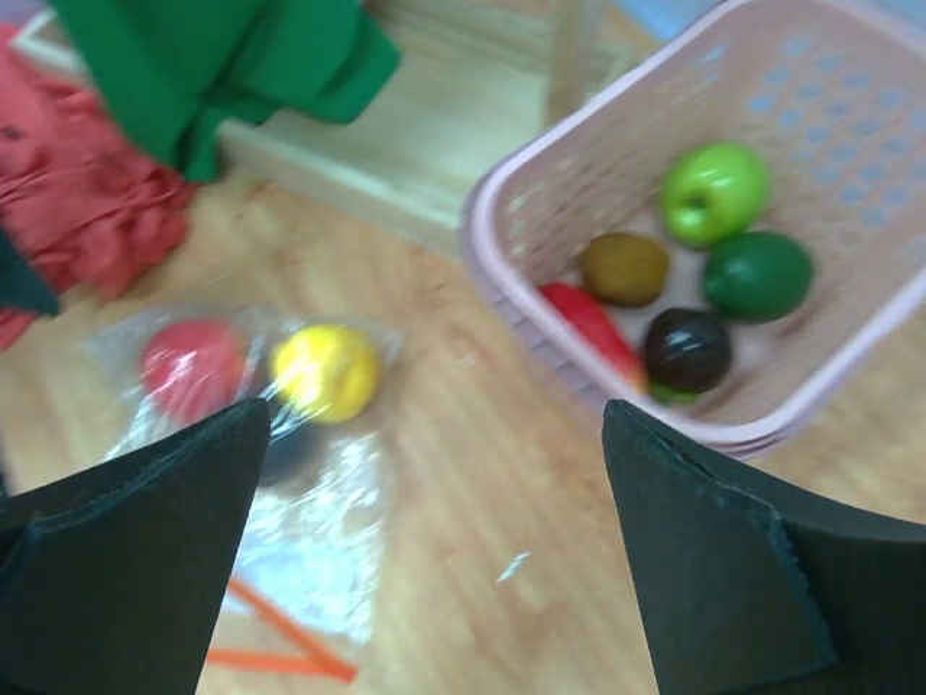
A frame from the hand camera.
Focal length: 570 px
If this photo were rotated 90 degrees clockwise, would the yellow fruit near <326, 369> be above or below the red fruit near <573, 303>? Above
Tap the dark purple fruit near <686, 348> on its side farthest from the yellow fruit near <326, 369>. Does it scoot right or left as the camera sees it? Left
